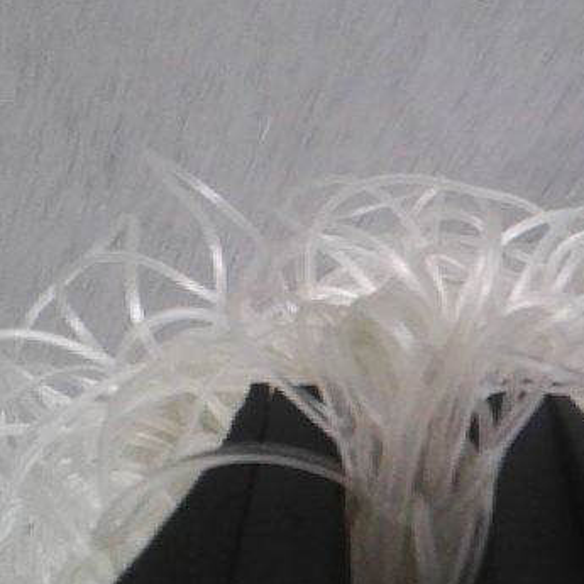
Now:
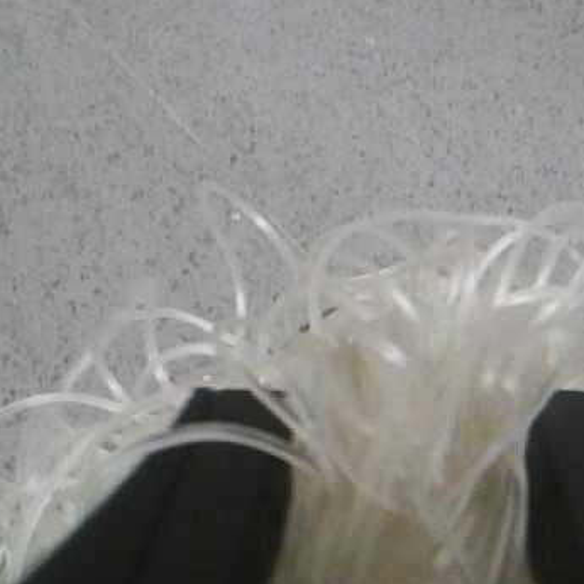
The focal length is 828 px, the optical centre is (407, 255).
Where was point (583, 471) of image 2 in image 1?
on the gripper
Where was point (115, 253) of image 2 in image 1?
[499, 88]
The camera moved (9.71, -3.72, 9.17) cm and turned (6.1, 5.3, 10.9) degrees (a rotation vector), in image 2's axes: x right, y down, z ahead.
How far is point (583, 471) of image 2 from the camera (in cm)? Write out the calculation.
In image 1: it moves with the camera, so can't triangulate
Depth by eye ≈ 9.7 cm
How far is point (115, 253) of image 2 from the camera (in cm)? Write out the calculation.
In image 1: (499, 88)
Lens distortion: small
Without the rotation = (499, 88) rotated by (-6.1, -5.3, -10.9) degrees = (397, 171)
Disparity in x = 397 - 115 = 282 px
Pixels from centre = 397 - 407 = -10 px
Depth = (focal length · move right - pixels from centre · move ahead) / disparity = (828 · 9.71 - (-10) · 9.17) / 282 = (8039.88 - (-91.7)) / 282 = 8131.58 / 282 = 28.8 cm
